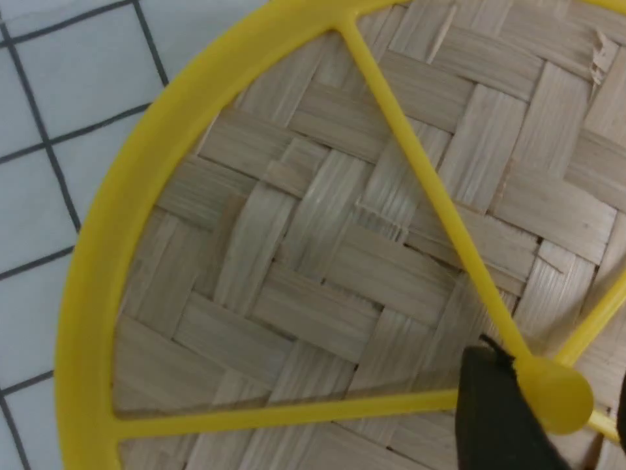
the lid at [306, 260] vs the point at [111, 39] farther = point at [111, 39]
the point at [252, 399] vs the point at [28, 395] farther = point at [28, 395]
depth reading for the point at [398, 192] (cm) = 14.2
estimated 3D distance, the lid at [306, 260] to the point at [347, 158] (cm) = 2.7
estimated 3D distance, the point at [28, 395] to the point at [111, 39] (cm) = 13.7
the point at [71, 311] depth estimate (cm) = 14.5
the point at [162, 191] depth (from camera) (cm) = 14.8
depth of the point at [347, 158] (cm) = 14.4
